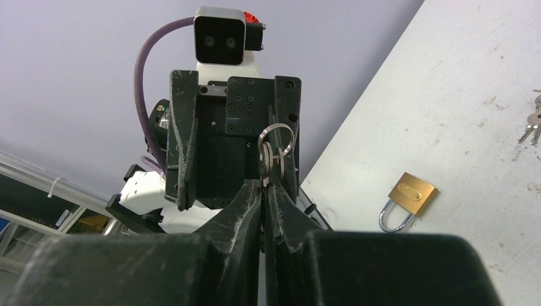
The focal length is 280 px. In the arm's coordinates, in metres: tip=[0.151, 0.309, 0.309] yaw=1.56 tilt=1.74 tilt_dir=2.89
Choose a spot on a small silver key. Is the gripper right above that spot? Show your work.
Small silver key: at (534, 118)
Where the gripper would land: below the image
Offset right in the image ≈ 0.146 m
Offset up in the image ≈ 0.195 m
Image right, in the arm's axes = (cos(yaw), sin(yaw)) = (cos(1.56), sin(1.56)) = (0.011, 1.000)
Image up, in the arm's axes = (-sin(yaw), cos(yaw)) = (-1.000, 0.011)
Move = offset right × image right + offset up × image up = 0.146 × (0.011, 1.000) + 0.195 × (-1.000, 0.011) = (-0.193, 0.148) m
Goal = tip + move = (0.151, 0.309) + (-0.193, 0.148) = (-0.042, 0.457) m
Length of the move = √((-0.193)² + 0.148²) = 0.243 m
Lined up (within 0.02 m)? 0.243 ≥ 0.02, so no
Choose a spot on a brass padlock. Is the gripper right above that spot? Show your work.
Brass padlock: at (412, 194)
Where the gripper would land: below the image
Offset right in the image ≈ -0.027 m
Offset up in the image ≈ 0.207 m
Image right, in the arm's axes = (cos(yaw), sin(yaw)) = (cos(1.56), sin(1.56)) = (0.011, 1.000)
Image up, in the arm's axes = (-sin(yaw), cos(yaw)) = (-1.000, 0.011)
Move = offset right × image right + offset up × image up = -0.027 × (0.011, 1.000) + 0.207 × (-1.000, 0.011) = (-0.207, -0.025) m
Goal = tip + move = (0.151, 0.309) + (-0.207, -0.025) = (-0.056, 0.284) m
Length of the move = √((-0.207)² + (-0.025)²) = 0.209 m
Lined up (within 0.02 m)? 0.209 ≥ 0.02, so no
